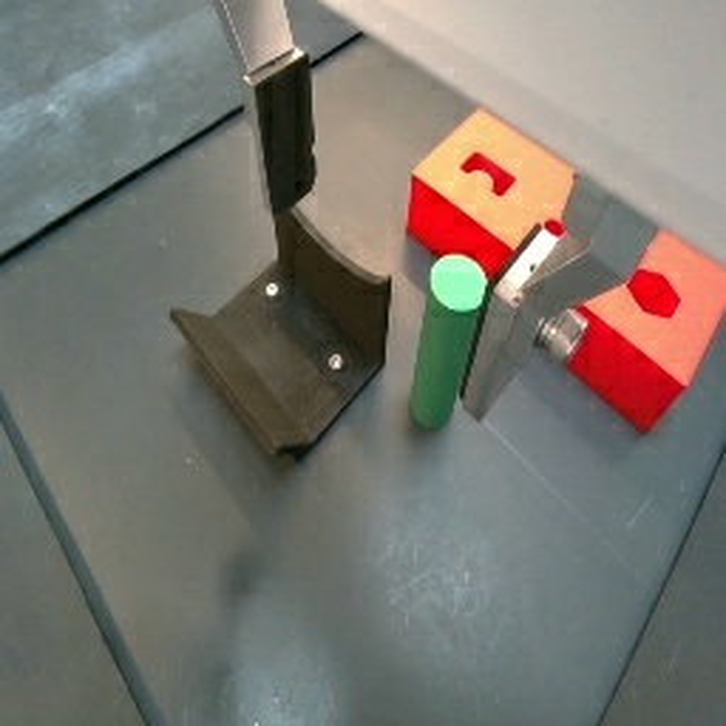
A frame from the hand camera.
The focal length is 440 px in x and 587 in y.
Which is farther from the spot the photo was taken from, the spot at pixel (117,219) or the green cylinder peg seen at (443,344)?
The spot at pixel (117,219).

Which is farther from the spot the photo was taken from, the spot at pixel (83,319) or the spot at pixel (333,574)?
The spot at pixel (83,319).

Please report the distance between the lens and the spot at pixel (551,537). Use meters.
0.287m.

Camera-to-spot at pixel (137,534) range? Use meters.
0.285m.

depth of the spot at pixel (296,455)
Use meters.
0.311m.

